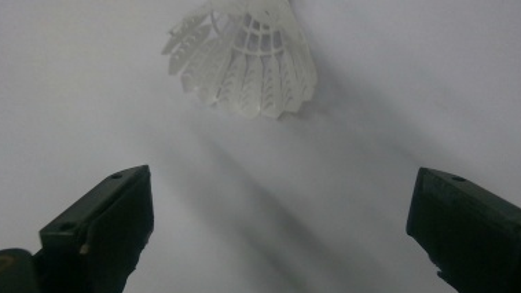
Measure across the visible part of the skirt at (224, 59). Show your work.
Physical span ≈ 7.5 cm
Edges: (169, 59), (311, 59)
Span in the image = 311 − 169 = 142 px
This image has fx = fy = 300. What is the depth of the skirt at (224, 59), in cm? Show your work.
Distance from the camera = focal length × physical span / span in the image = 300 × 7.5 / 142 = 15.8 cm
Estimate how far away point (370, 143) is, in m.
0.150
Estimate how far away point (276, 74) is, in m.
0.156
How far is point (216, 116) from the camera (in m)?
0.156
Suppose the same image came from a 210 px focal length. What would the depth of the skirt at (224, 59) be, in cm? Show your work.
Distance from the camera = focal length × physical span / span in the image = 210 × 7.5 / 142 = 11.1 cm
